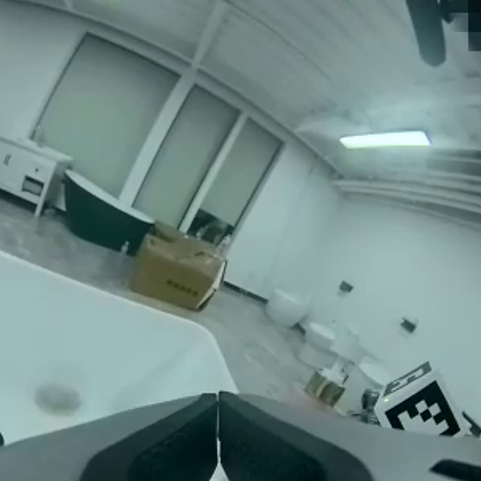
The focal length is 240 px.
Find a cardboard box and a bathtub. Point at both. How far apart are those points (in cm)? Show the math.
Cardboard box: pixel (178, 270), depth ~ 234.7 cm
Bathtub: pixel (21, 350), depth ~ 79.3 cm
Gap in the image plane ~ 56.0 cm
Depth gap = 234.7 - 79.3 = 155.4 cm
Straight-line distance = sqrt(gap in the image plane**2 + depth gap**2) = sqrt(56.0**2 + 155.4**2) = 165.2 cm
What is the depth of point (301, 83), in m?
2.472
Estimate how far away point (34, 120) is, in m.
2.721
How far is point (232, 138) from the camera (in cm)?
348.8
